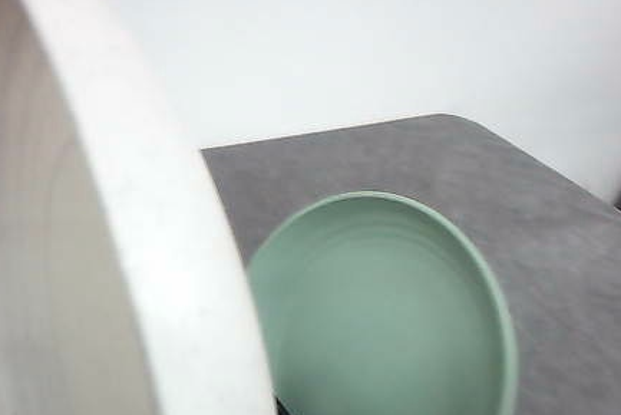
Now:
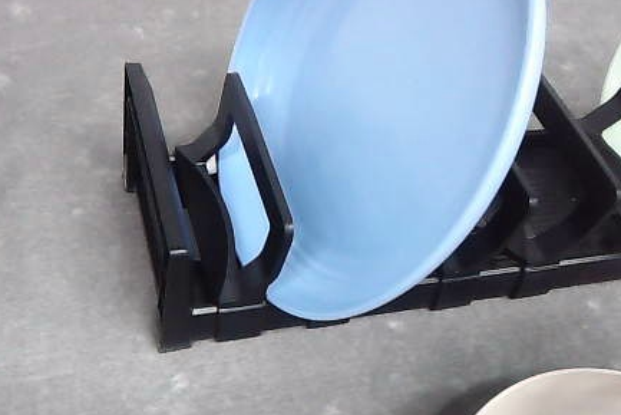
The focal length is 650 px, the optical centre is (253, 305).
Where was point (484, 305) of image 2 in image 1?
out of view
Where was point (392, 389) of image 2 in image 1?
out of view
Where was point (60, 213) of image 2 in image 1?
out of view
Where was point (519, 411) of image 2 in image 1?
out of view
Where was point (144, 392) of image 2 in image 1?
out of view
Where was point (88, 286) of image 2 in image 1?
out of view
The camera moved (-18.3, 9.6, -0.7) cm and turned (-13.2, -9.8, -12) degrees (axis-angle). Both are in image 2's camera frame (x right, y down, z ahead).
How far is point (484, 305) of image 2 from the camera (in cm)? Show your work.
In image 1: out of view, so can't triangulate
Depth by eye ≈ 37.9 cm
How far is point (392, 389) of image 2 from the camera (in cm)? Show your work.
In image 1: out of view, so can't triangulate
Depth by eye ≈ 33.8 cm
